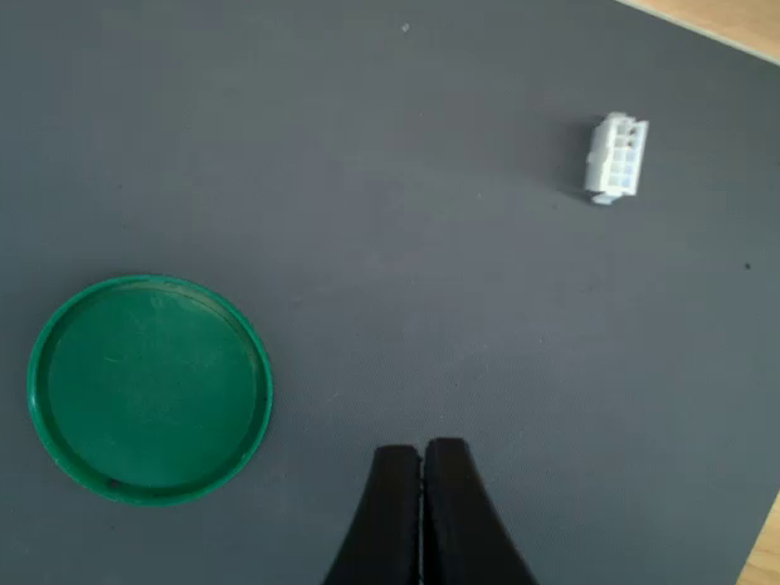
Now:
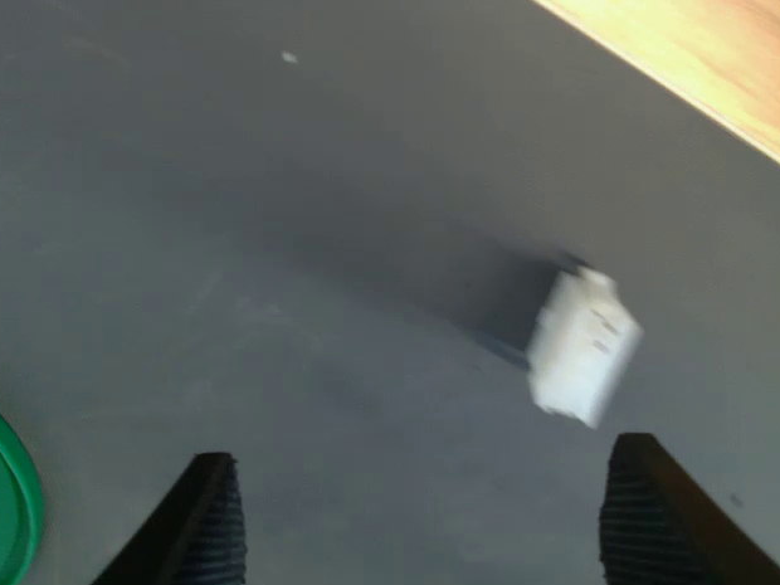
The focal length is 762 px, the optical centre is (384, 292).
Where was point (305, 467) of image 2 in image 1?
[453, 305]
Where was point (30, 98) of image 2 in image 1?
[252, 84]
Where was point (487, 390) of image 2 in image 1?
[565, 221]
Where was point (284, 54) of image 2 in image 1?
[402, 28]
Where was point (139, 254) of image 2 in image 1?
[326, 172]
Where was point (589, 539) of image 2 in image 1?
[659, 319]
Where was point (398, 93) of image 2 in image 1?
[472, 36]
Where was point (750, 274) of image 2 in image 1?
[711, 105]
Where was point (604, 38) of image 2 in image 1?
out of view
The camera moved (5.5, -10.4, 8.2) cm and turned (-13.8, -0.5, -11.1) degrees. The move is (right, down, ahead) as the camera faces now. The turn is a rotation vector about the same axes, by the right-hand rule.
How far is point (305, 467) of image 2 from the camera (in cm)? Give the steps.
Same point in image 1: (453, 305)
Lens distortion: small
Corrected for the turn = (453, 305) rotated by (13.8, 0.5, 11.1) degrees = (476, 134)
Disparity in y = 134 - 467 = -333 px
Pixels from centre = 134 - 292 = -158 px
Depth = (focal length * move down - pixels from centre * move ahead) / disparity = (762 * (-10.4) - (-158) * 8.2) / (-333) = (-7924.8 - (-1295.6)) / (-333) = -6629.2 / (-333) = 19.9 cm
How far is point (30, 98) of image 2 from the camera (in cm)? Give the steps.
Same point in image 1: (252, 84)
Lens distortion: small
Corrected for the turn = (252, 84) rotated by (13.8, 0.5, 11.1) degrees = (311, -154)
Disparity in x = 311 - 30 = 281 px
Pixels from centre = 311 - 384 = -73 px
Depth = (focal length * move right - pixels from centre * move ahead) / disparity = (762 * 5.5 - (-73) * 8.2) / 281 = (4191 - (-598.6)) / 281 = 4789.6 / 281 = 17.0 cm
